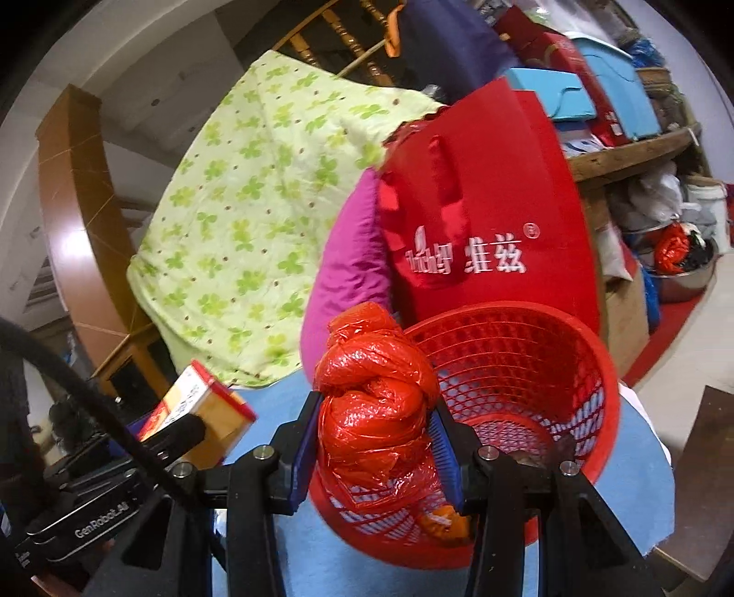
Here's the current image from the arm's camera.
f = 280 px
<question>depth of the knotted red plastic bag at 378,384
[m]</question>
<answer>0.100 m</answer>
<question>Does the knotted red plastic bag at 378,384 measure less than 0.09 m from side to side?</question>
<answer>yes</answer>
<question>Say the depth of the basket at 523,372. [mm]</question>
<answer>261 mm</answer>
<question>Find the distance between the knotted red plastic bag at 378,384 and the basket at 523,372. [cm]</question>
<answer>22.6 cm</answer>
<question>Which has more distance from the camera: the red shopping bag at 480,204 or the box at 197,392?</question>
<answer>the red shopping bag</answer>
